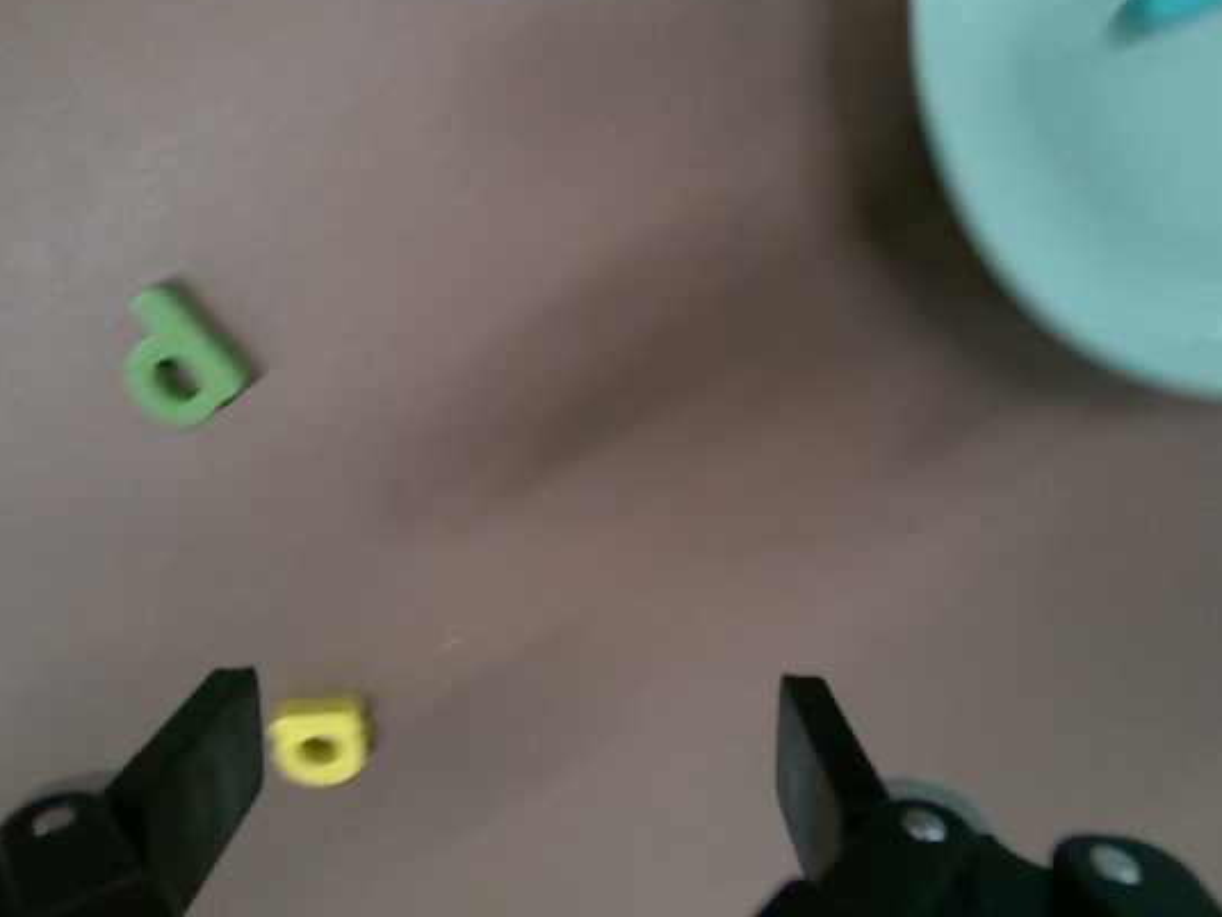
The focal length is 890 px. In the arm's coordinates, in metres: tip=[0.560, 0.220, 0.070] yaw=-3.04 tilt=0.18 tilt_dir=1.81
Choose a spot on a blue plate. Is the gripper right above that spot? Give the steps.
Blue plate: at (1122, 147)
Going straight down, the gripper lands at: (534, 513)
Gap right in the image ≈ 0.142 m
Gap up in the image ≈ 0.095 m
Image right, in the arm's axes = (cos(yaw), sin(yaw)) = (cos(-3.04), sin(-3.04)) = (-0.995, -0.101)
Image up, in the arm's axes = (-sin(yaw), cos(yaw)) = (0.101, -0.995)
Move = gap right * image right + gap up * image up = 0.142 * (-0.995, -0.101) + 0.095 * (0.101, -0.995) = (-0.132, -0.109) m
Target = tip + move = (0.560, 0.220) + (-0.132, -0.109) = (0.428, 0.111) m
Distance to move = sqrt((-0.132)^2 + (-0.109)^2) = 0.171 m
Lined up (within 0.02 m)? 0.171 >= 0.02, so no
